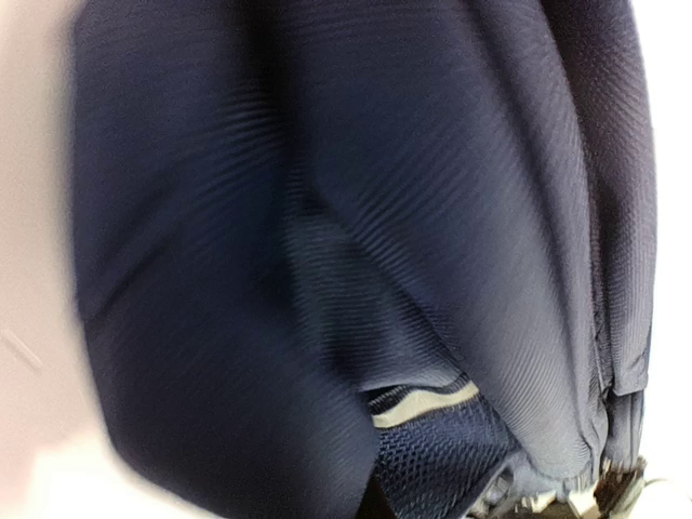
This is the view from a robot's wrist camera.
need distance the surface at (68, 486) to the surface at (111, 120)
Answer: 10.0 cm or so.
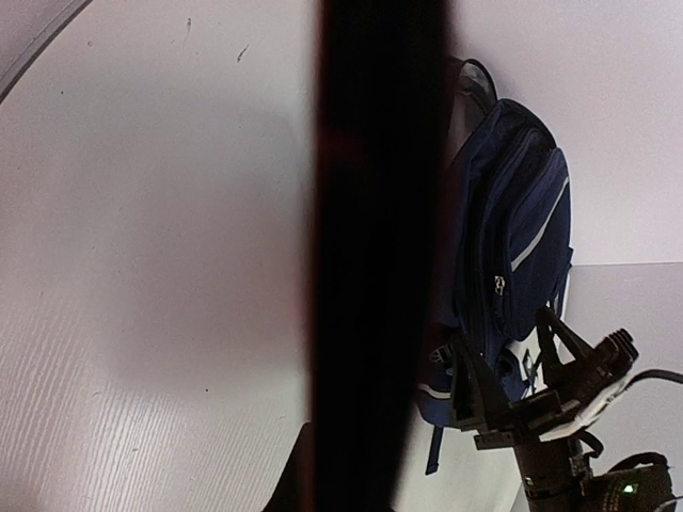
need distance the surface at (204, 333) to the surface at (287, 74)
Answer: 26.8 cm or so.
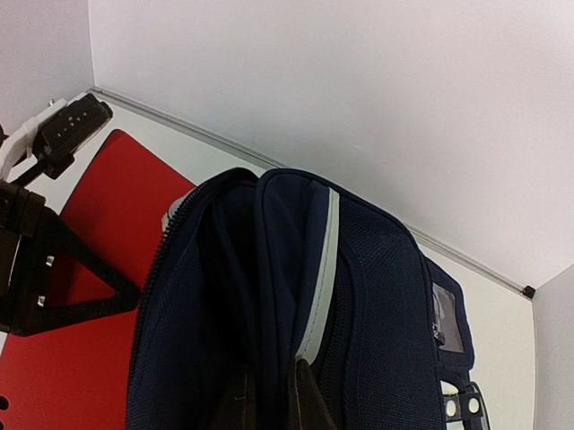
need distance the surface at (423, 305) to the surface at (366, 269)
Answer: 3.9 cm or so.
